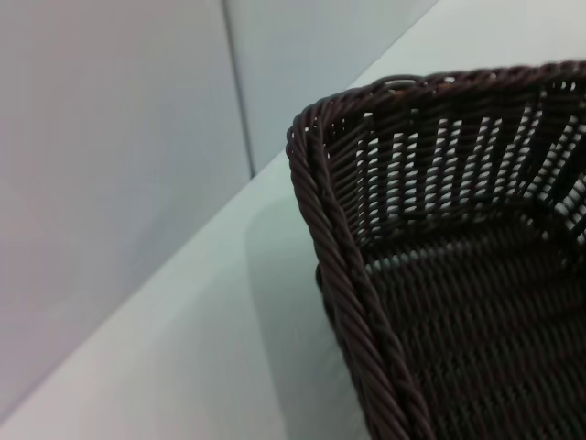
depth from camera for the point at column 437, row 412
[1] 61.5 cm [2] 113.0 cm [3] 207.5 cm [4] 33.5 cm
4

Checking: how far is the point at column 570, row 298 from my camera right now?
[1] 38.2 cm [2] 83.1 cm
1

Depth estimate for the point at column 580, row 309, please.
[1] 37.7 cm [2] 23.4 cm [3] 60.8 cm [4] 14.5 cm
1

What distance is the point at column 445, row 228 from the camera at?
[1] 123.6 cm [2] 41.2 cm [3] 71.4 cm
2

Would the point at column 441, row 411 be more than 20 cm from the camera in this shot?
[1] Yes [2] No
1

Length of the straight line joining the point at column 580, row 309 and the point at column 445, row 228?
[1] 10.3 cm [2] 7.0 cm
1

